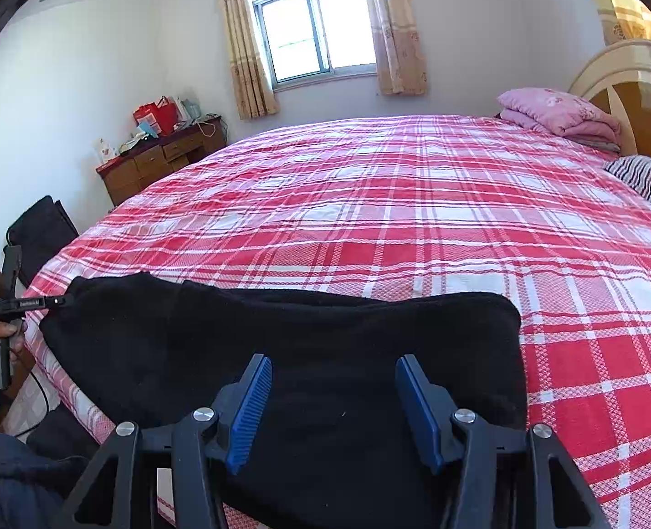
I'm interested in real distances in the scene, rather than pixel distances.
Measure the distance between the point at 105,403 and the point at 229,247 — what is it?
237mm

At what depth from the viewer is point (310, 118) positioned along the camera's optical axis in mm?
2223

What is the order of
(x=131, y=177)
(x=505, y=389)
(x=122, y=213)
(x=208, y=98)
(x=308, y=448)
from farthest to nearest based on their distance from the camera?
(x=208, y=98) → (x=131, y=177) → (x=122, y=213) → (x=308, y=448) → (x=505, y=389)

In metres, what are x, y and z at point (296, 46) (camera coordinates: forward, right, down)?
(1.922, -0.267, -1.946)

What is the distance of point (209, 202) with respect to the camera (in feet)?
1.680

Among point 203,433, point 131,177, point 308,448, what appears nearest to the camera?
point 203,433

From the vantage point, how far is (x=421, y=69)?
1.637 m

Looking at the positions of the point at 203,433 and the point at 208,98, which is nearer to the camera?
the point at 203,433

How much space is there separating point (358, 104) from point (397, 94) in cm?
34.4

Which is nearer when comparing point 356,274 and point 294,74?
point 356,274

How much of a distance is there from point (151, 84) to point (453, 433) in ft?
10.831

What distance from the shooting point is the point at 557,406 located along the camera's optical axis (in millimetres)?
85

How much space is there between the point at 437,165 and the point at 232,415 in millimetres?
522

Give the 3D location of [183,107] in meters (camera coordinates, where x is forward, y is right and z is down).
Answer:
(2.217, -1.410, -1.587)

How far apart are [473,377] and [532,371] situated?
1.67 inches

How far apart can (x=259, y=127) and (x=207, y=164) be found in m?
1.789

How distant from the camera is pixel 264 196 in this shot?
0.475 meters

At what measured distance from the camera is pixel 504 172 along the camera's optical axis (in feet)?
1.366

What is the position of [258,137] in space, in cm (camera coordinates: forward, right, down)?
(134.7, -35.5, -67.5)

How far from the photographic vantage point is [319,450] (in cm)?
11.9

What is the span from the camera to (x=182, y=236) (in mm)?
408

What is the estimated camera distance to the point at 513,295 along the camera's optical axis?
16.0 centimetres

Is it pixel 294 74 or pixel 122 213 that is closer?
pixel 122 213
